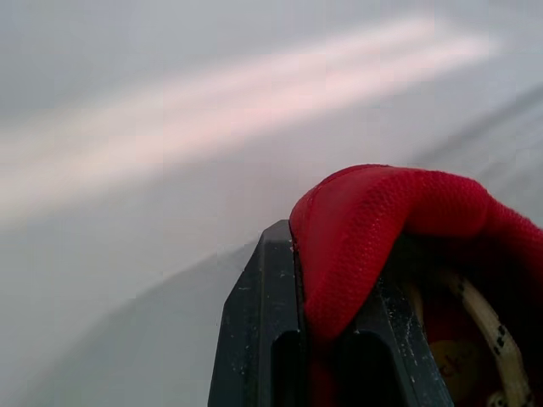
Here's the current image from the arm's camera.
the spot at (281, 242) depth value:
8cm
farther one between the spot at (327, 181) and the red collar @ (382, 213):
the spot at (327, 181)
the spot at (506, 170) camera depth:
15cm
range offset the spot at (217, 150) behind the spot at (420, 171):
6cm
